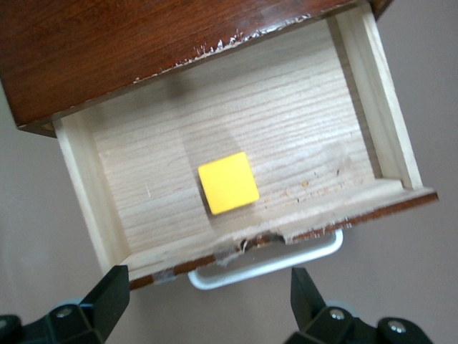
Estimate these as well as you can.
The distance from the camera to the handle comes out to 29.2 cm.
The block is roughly 5.0 cm across.
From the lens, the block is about 26.8 cm away.
